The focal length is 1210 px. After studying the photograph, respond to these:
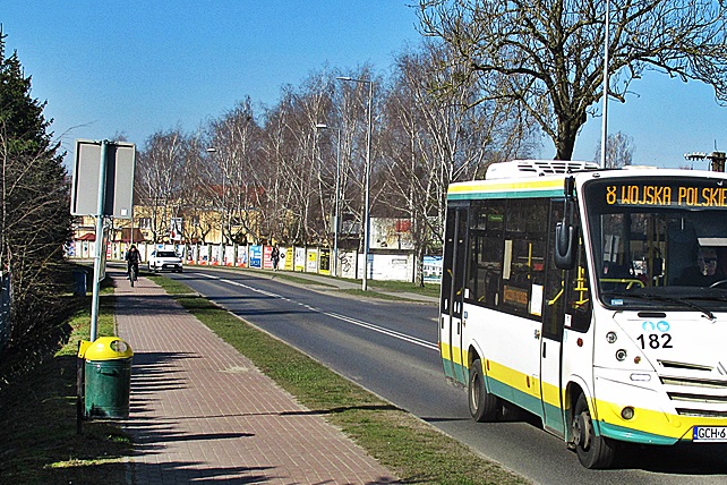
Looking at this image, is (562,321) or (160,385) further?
(160,385)

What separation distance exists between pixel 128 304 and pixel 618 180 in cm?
2960

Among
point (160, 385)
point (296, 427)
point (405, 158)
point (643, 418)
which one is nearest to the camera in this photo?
point (643, 418)

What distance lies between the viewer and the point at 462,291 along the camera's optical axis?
15.0 metres

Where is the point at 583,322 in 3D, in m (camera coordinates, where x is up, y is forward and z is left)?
(-0.71, 10.66, -1.96)

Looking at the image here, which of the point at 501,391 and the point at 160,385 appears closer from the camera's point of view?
the point at 501,391

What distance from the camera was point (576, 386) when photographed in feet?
36.1

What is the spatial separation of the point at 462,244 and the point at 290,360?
6593 mm

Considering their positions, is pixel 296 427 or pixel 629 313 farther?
pixel 296 427

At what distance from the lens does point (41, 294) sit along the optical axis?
89.4ft

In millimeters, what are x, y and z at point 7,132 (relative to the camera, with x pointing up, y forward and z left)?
(2565, 28727, 8215)

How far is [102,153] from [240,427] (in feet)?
10.4

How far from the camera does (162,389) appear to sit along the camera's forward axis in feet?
53.8

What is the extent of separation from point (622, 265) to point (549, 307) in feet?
3.61

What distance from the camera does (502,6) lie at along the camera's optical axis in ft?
112

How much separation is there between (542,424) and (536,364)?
0.84 metres

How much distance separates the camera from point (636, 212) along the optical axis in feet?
35.7

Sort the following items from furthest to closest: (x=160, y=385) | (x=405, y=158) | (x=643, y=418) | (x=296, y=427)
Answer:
(x=405, y=158) > (x=160, y=385) > (x=296, y=427) > (x=643, y=418)

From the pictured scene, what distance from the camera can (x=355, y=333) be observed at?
3059cm

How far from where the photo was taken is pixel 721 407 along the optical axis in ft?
33.2

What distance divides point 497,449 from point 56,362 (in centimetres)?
1013

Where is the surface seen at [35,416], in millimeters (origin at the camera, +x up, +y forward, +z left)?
(-1887, 13504, 3547)

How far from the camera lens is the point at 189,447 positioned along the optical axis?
1148 centimetres
